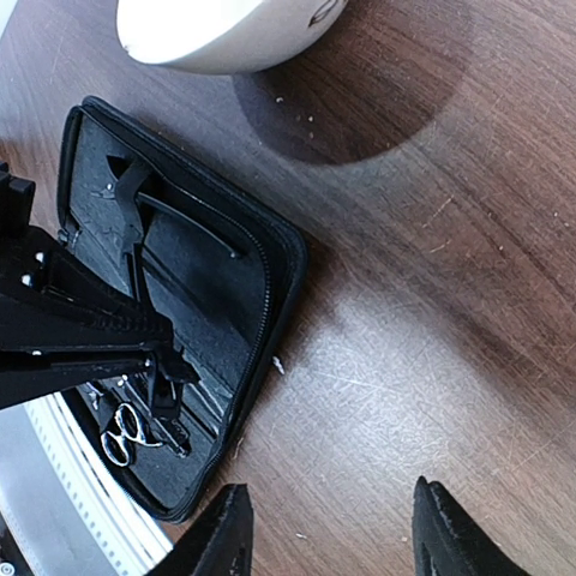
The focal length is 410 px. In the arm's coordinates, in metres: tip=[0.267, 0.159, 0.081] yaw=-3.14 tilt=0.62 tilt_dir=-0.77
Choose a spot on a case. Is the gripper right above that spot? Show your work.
Case: at (177, 237)
Where the gripper would land: (412, 420)
Gap right in the picture ≈ -0.114 m
Gap up in the picture ≈ 0.082 m
Picture right, in the arm's axes = (cos(yaw), sin(yaw)) = (cos(-3.14), sin(-3.14)) = (-1.000, -0.002)
Picture up, in the arm's axes = (-sin(yaw), cos(yaw)) = (0.002, -1.000)
Move = gap right × picture right + gap up × picture up = -0.114 × (-1.000, -0.002) + 0.082 × (0.002, -1.000) = (0.114, -0.082) m
Target = tip + move = (0.267, 0.159) + (0.114, -0.082) = (0.381, 0.077) m
Length of the move = √(0.114² + (-0.082)²) = 0.140 m
Lined up (within 0.02 m)? 0.140 ≥ 0.02, so no
